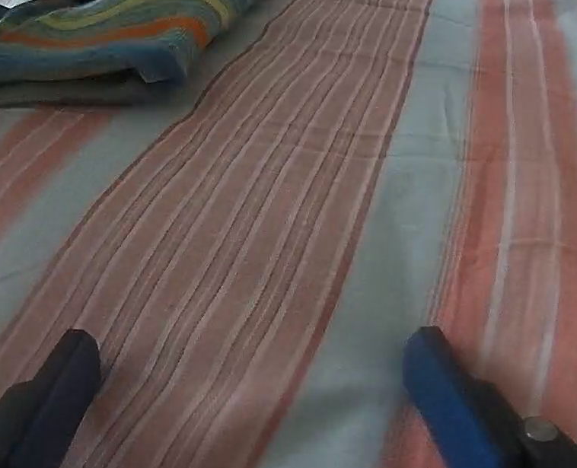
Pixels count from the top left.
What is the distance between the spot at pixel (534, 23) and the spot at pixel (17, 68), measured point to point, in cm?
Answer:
26.4 centimeters
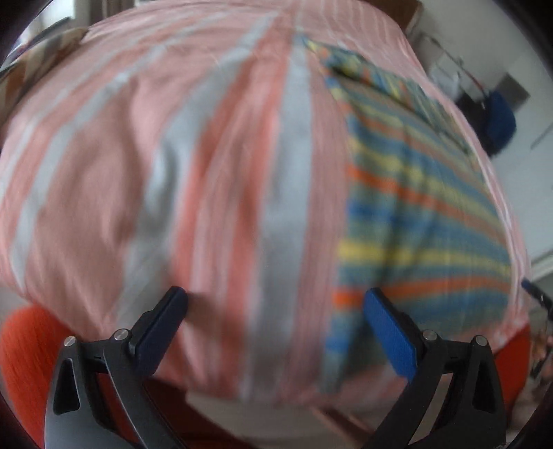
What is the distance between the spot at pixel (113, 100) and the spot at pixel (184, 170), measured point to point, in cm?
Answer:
10.8 centimeters
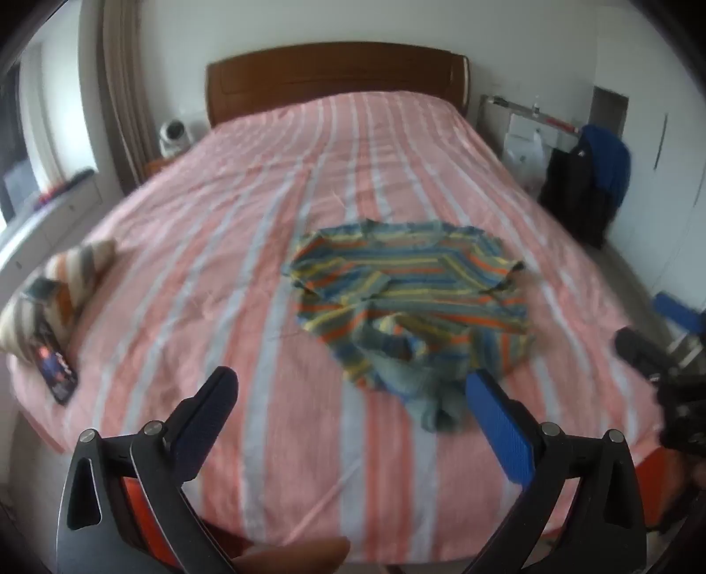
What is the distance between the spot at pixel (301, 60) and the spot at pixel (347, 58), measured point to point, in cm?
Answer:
18.1 centimeters
